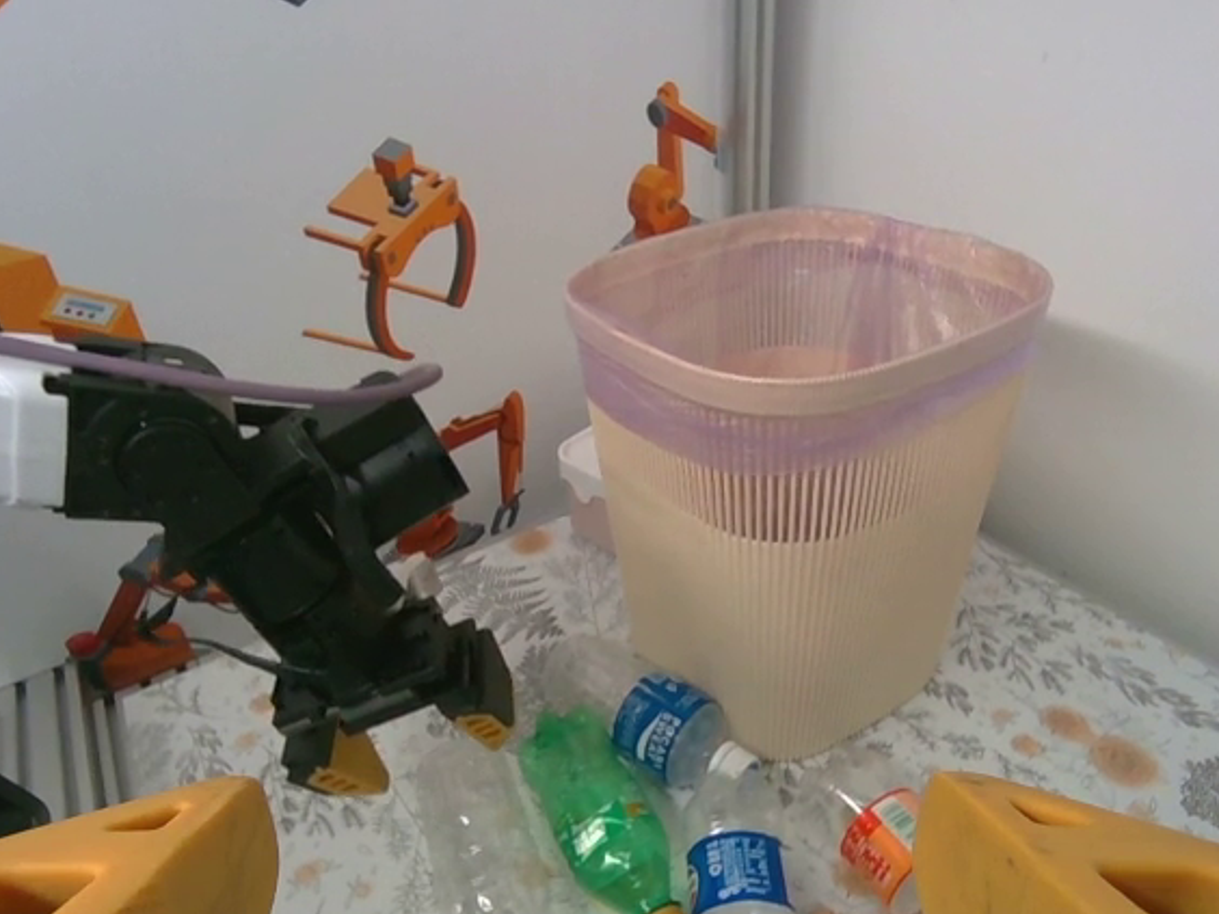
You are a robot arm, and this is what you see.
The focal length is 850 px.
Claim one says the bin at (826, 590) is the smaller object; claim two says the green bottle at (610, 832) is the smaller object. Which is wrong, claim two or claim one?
Claim one.
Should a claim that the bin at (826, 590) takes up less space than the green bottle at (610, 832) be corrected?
Yes.
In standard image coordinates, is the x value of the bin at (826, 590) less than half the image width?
No.
